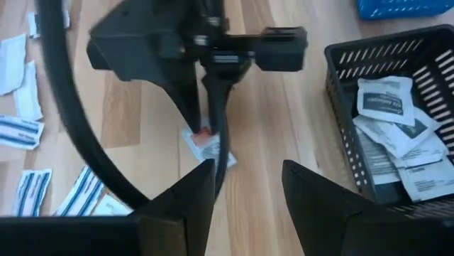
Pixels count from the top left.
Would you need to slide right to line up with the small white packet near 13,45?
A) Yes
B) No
B
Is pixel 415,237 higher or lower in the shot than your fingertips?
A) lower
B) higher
A
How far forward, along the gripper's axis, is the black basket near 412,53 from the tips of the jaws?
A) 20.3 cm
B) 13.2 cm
B
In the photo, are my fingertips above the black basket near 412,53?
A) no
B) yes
A
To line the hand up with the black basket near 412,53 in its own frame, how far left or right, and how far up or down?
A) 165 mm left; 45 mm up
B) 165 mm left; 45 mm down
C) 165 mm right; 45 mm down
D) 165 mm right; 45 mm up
D
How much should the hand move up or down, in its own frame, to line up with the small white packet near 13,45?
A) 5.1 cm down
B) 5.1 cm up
B
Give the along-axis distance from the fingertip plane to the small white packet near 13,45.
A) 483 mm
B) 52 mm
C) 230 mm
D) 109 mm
C
